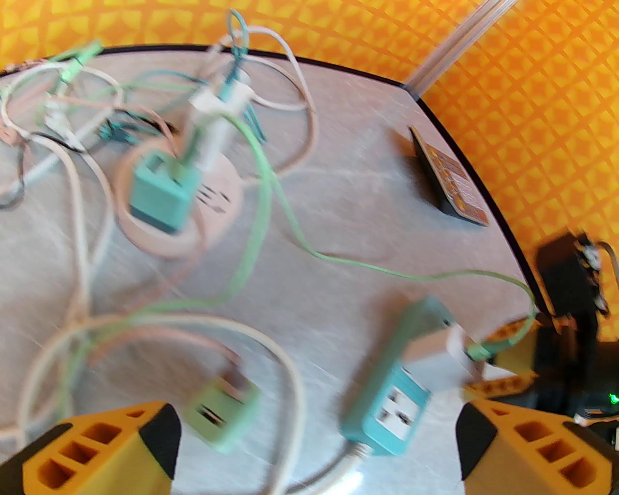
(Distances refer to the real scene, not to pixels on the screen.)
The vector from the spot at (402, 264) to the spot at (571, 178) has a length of 46.1 cm.
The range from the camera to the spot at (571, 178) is 45.5 cm.
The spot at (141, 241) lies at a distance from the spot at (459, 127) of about 69.0 cm.
